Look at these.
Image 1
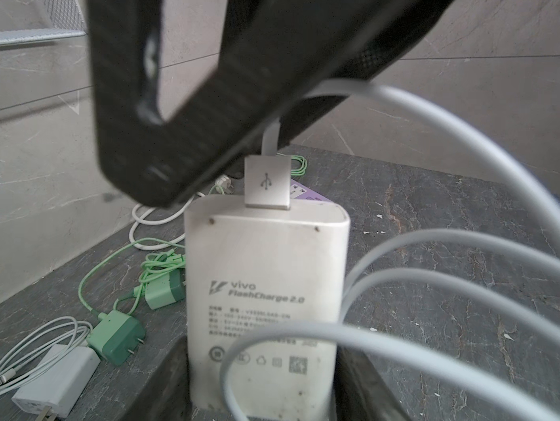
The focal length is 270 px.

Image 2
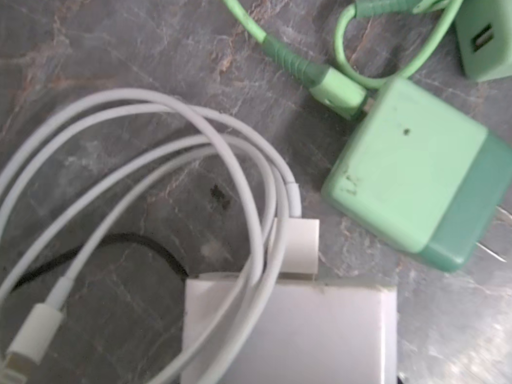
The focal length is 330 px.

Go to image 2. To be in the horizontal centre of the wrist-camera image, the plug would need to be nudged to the left.
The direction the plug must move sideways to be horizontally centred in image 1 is right.
